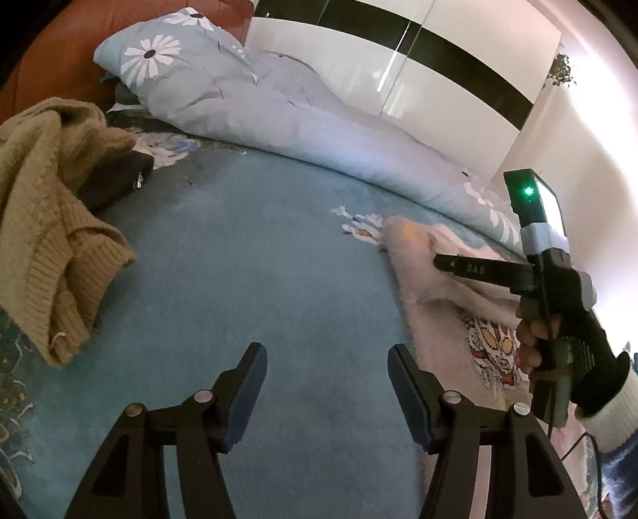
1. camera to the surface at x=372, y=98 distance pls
54 inches.
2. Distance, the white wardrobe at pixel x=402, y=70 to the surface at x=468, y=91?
19 inches.
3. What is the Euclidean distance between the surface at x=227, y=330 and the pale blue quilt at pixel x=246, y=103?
20 inches.
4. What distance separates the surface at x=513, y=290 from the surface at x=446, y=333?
3 inches.
